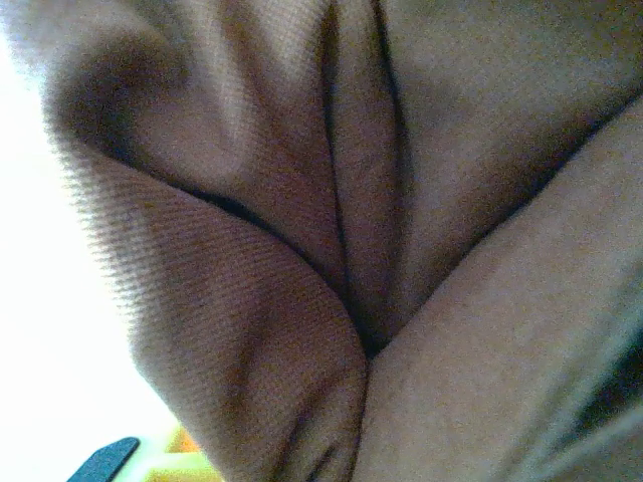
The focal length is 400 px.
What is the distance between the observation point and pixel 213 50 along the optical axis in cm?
6.3

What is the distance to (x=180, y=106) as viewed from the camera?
0.215 ft

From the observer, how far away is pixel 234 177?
67 millimetres

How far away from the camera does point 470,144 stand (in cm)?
6.6

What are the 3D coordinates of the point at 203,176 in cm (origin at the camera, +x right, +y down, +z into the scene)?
(-2.0, -1.2, 6.6)

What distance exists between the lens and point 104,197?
5.6 cm

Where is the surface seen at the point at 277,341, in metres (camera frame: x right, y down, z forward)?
(-0.008, 0.018, 0.072)

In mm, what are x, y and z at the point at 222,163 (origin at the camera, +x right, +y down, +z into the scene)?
(-17, -14, 66)

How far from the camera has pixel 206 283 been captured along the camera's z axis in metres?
0.07

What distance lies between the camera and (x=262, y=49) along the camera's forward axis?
0.07 meters

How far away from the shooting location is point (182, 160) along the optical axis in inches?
2.57

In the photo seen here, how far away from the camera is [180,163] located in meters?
0.07
